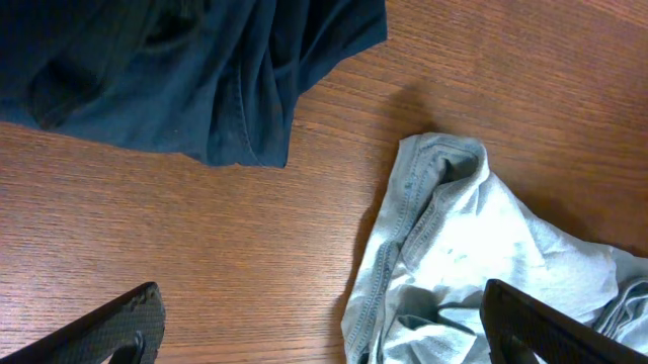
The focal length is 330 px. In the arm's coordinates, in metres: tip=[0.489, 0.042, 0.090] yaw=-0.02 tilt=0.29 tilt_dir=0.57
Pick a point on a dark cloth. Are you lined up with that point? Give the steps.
Dark cloth: pixel (182, 70)
Going straight down, the gripper lands at: (281, 192)
Offset right in the image ~ -0.040 m
Offset up in the image ~ 0.064 m
Image right, in the arm's axes = (cos(yaw), sin(yaw)) = (cos(-0.02), sin(-0.02)) = (1.000, -0.020)
Image up, in the arm's axes = (-sin(yaw), cos(yaw)) = (0.020, 1.000)
Move = offset right * image right + offset up * image up = -0.040 * (1.000, -0.020) + 0.064 * (0.020, 1.000) = (-0.039, 0.065) m
Target = tip + move = (0.489, 0.042) + (-0.039, 0.065) = (0.450, 0.107) m
Distance to move = sqrt((-0.039)**2 + 0.065**2) = 0.076 m
Lined up (within 0.02 m)? 0.076 >= 0.02, so no
